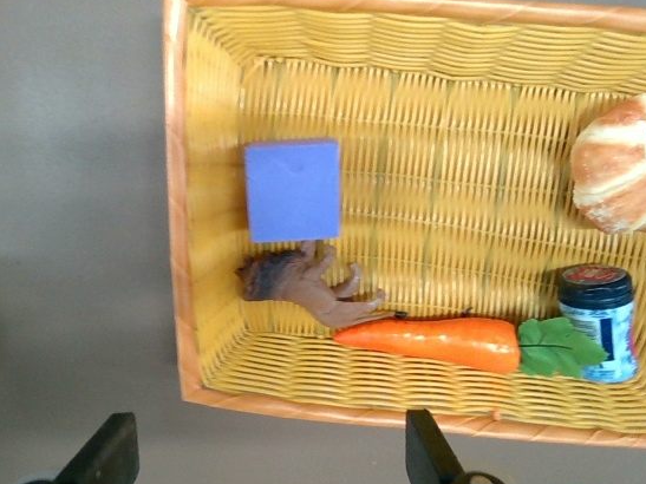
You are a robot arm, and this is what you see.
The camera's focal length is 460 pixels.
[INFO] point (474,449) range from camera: 412 millimetres
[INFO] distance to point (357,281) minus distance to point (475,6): 106 millimetres
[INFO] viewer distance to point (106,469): 121 millimetres
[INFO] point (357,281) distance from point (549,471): 258 millimetres
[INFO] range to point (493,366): 357 millimetres
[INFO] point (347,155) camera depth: 347 millimetres
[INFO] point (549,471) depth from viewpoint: 417 millimetres
